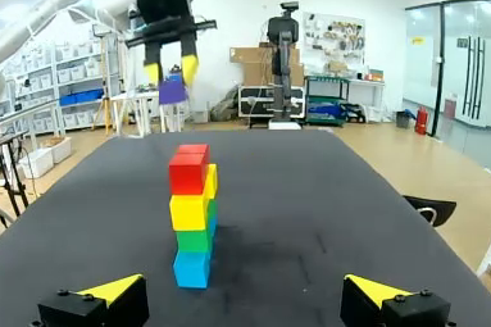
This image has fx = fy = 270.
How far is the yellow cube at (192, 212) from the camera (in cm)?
25.5
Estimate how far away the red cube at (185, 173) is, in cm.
24.8
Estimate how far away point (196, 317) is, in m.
0.221
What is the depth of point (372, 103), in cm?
453.1
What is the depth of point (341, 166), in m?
0.553
